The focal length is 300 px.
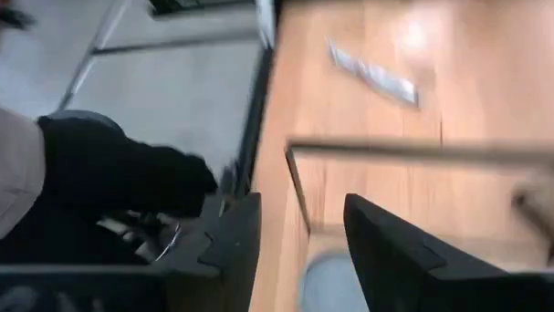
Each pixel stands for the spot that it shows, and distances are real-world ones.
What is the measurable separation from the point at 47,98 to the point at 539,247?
2430 mm

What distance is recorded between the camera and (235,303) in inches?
2.56

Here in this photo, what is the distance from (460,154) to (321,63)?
0.792 feet

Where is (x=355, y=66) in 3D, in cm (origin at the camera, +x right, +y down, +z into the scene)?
(12.0, -13.8, 45.3)

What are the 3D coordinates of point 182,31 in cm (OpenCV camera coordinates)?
(-62.9, -83.3, 196.9)

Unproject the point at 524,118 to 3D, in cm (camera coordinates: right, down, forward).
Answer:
(30.3, -4.6, 35.8)

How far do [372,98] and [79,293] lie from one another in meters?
0.429

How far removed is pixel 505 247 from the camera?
0.297m

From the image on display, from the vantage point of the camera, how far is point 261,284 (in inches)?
13.12

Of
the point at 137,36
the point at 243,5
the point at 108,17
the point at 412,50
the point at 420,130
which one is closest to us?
the point at 420,130

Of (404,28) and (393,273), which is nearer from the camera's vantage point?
(393,273)

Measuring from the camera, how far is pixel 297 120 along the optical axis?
16.91 inches

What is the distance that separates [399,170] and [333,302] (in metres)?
0.200

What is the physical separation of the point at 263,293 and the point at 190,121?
4.272 ft

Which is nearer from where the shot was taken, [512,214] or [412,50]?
[512,214]

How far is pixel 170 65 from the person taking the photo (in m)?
1.782

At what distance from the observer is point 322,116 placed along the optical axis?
42.4 cm

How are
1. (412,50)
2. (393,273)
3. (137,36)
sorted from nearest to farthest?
(393,273) → (412,50) → (137,36)

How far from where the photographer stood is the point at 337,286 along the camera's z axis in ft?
0.736

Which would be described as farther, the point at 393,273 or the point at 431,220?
the point at 431,220

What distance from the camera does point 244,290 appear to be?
7.4cm

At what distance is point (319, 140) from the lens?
40.5cm

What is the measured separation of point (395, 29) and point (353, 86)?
133mm
